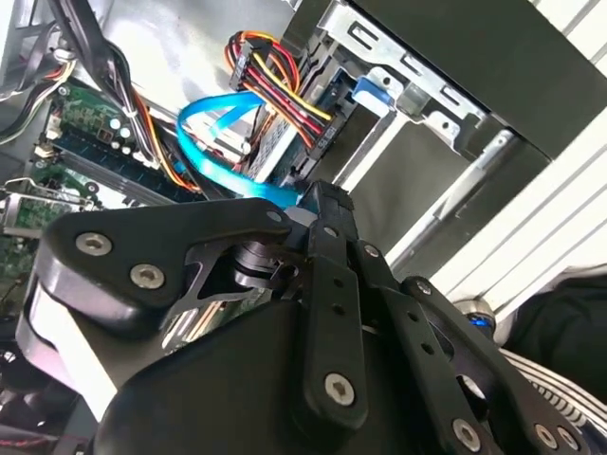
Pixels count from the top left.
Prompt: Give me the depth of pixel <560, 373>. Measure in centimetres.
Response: 71.9 cm.

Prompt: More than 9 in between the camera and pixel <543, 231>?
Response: yes

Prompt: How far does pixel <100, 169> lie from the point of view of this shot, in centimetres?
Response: 29.6 cm, roughly.

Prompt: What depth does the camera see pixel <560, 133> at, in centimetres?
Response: The depth is 16.1 cm.

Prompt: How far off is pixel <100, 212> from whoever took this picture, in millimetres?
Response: I'd estimate 81 mm.

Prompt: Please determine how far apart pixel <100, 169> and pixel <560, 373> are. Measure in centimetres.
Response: Somewhere around 85.0 cm.

